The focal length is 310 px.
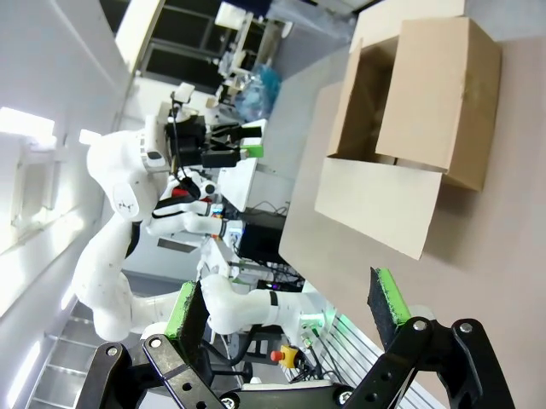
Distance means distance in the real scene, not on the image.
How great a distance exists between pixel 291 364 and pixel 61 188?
3462 millimetres

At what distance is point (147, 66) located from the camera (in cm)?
519.2

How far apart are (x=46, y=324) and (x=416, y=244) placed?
4.002 m

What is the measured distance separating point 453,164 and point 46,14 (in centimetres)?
305.4

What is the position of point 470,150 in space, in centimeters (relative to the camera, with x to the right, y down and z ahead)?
(27.5, -8.5, 36.7)

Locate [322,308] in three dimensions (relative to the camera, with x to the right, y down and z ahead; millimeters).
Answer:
(160, 313, 954)

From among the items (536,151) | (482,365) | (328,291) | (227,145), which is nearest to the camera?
(482,365)

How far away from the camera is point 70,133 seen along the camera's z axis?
3074mm

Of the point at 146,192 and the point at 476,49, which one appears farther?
the point at 146,192

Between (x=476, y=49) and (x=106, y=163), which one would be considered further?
(x=106, y=163)

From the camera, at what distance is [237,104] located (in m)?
4.347

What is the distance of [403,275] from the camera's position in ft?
1.734

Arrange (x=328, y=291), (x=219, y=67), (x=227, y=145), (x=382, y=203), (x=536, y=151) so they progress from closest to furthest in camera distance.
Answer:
(x=536, y=151), (x=382, y=203), (x=227, y=145), (x=328, y=291), (x=219, y=67)

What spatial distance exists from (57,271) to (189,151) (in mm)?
3833

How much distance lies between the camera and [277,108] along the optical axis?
408.7 centimetres

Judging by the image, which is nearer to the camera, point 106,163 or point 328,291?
point 106,163

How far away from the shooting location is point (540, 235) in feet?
0.959

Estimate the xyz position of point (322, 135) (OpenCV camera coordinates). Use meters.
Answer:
(0.154, -0.240, 0.952)

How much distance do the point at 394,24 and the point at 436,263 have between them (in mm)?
459

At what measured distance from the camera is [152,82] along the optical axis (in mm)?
5374

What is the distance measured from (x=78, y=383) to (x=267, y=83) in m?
4.403

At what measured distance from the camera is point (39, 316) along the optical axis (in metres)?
2.667

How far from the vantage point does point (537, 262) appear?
290 mm
